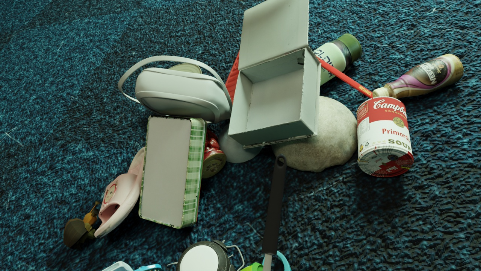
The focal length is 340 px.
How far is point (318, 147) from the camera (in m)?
0.640
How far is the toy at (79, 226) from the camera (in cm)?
69.6
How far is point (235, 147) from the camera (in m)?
0.720
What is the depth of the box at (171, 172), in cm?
65.7
